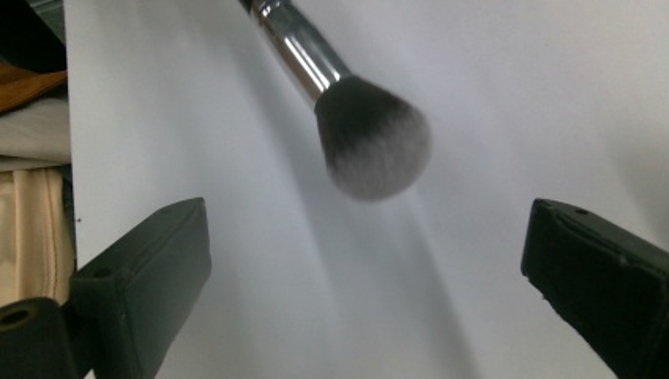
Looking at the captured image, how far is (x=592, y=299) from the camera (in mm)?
72

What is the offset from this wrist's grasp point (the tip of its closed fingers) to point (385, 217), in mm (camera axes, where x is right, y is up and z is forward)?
(17, -7, 57)

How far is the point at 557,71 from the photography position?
0.183 m

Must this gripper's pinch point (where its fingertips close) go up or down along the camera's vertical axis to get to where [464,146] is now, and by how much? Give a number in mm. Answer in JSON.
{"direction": "up", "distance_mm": 28}

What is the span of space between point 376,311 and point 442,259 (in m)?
0.040

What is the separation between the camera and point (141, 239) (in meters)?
0.070

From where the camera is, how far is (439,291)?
0.158m

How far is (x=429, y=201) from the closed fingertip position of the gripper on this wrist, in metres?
0.069

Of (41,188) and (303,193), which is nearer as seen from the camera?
(303,193)

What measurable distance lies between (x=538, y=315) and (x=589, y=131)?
0.096 metres

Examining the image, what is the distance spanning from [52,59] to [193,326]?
15.11 inches

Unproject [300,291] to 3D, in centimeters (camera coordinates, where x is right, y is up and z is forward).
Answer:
(-1.6, -4.9, 16.3)

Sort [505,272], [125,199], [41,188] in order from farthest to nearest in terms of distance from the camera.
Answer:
[41,188] > [125,199] > [505,272]

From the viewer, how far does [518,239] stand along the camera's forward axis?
0.162m

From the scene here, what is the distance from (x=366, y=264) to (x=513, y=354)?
2.92 inches

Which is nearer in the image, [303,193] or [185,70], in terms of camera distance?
[303,193]

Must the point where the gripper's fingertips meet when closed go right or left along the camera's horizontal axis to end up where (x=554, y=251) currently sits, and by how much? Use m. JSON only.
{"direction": "right", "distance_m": 0.044}

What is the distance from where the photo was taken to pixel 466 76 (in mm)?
186

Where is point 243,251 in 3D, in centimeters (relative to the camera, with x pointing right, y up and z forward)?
(-4.5, -3.1, 17.0)

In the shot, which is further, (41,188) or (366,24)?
(41,188)

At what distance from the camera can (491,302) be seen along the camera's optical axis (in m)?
0.155

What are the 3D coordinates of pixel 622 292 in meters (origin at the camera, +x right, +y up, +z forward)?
(0.055, -0.020, 0.065)

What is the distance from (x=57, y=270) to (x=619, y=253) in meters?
0.293

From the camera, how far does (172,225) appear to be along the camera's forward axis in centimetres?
7.6

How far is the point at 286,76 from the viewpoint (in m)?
0.194

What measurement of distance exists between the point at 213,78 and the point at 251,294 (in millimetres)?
123

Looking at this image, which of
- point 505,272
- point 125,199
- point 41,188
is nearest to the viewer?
point 505,272
